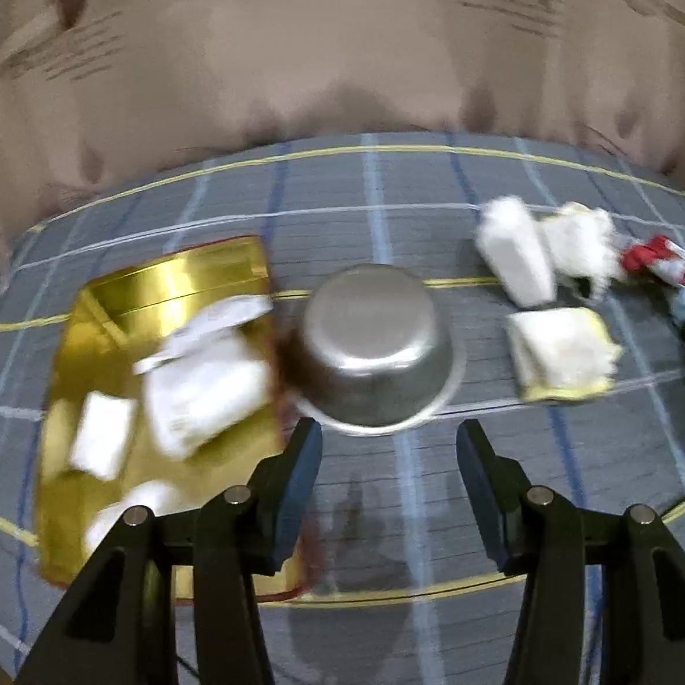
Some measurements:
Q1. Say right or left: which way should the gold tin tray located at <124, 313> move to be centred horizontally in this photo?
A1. right

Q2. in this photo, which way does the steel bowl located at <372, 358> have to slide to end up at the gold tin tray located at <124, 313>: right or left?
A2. left

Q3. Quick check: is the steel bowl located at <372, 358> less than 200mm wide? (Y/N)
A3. Y

